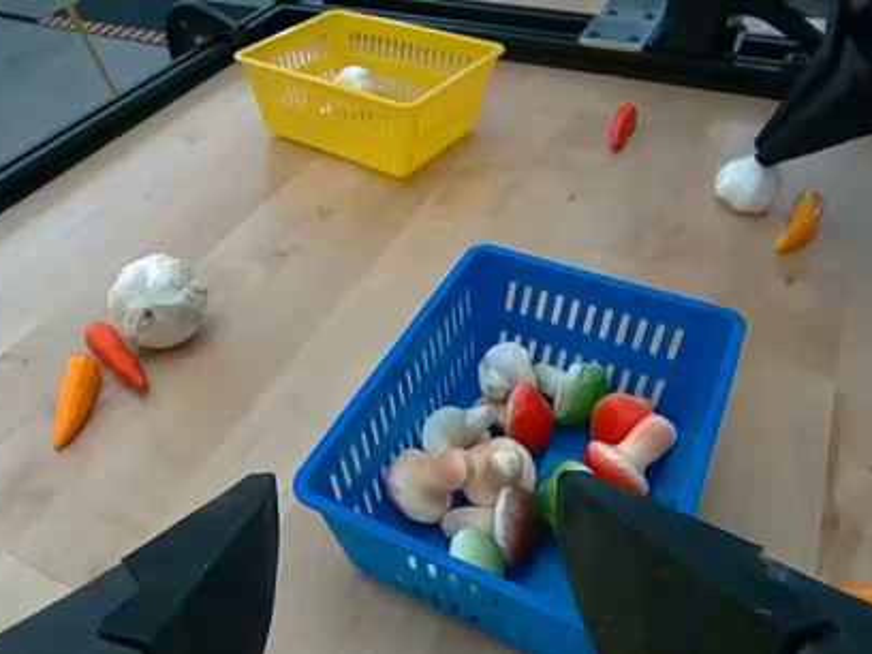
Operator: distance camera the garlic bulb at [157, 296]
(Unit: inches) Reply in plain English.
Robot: Looking through the camera, the garlic bulb at [157, 296] is about 13 inches away.
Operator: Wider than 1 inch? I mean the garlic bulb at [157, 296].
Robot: yep
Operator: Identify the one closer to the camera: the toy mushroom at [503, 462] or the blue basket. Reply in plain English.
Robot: In the depth comparison of the toy mushroom at [503, 462] and the blue basket, the closer one is the toy mushroom.
